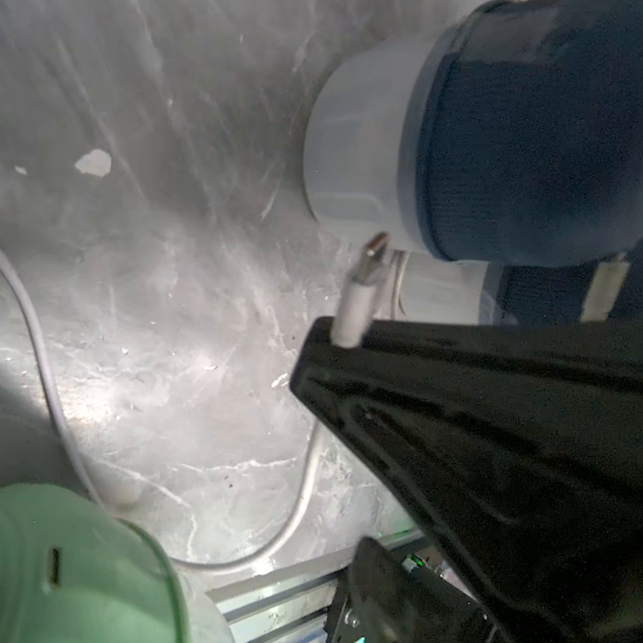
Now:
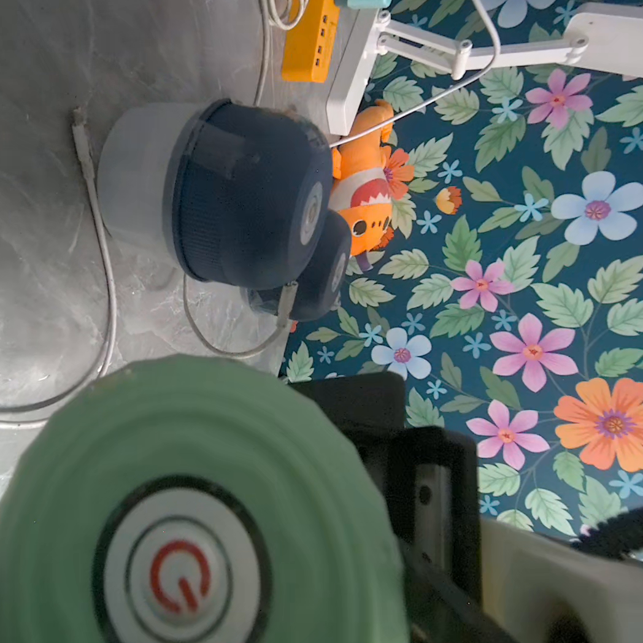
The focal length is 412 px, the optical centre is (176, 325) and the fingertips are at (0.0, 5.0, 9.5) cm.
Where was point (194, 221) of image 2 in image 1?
[454, 155]
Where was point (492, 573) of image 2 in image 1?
out of view
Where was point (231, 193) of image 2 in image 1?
[530, 89]
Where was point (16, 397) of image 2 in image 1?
[177, 379]
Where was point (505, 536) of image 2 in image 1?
out of view
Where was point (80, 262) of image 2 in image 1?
[271, 235]
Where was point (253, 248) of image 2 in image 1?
[557, 191]
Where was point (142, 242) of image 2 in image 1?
[359, 209]
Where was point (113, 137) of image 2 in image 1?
[330, 86]
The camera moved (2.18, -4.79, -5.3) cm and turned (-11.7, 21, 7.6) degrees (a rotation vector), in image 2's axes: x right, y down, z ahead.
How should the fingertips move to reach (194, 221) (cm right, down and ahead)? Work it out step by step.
In image 1: (454, 155)
Lens distortion: small
Corrected for the turn = (454, 155) rotated by (11.7, -21, -7.6) degrees = (262, 56)
Shift in y = 56 - 221 = -165 px
Pixels from centre = 56 - 325 = -269 px
Depth = (focal length * move down - pixels from centre * move ahead) / shift = (412 * (-4.79) - (-269) * (-5.3)) / (-165) = (-1973.48 - 1425.7) / (-165) = -3399.18 / (-165) = 20.6 cm
Right of the camera: about 0.9 cm
Down from the camera: about -4.9 cm
Offset = (right, down, depth) - fingertips = (0.9, -4.9, 20.6) - (0.0, 5.0, 9.5) = (0.9, -9.9, 11.1) cm
If I closed now, would that point be between the fingertips? no
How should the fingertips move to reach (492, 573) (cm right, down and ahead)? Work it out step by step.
In image 1: out of view, so can't triangulate
Depth by eye: about 11.8 cm
Right of the camera: about 9.1 cm
Down from the camera: about 6.7 cm
Offset = (right, down, depth) - fingertips = (9.1, 6.7, 11.8) - (0.0, 5.0, 9.5) = (9.1, 1.7, 2.3) cm
If I closed now, would that point be between the fingertips? no
